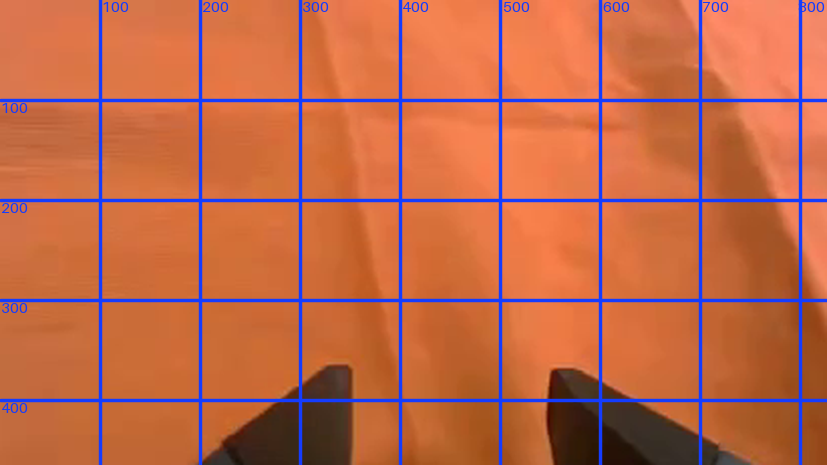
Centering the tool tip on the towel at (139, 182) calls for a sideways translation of 69 millimetres to the left.
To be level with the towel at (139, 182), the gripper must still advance 53 millimetres.
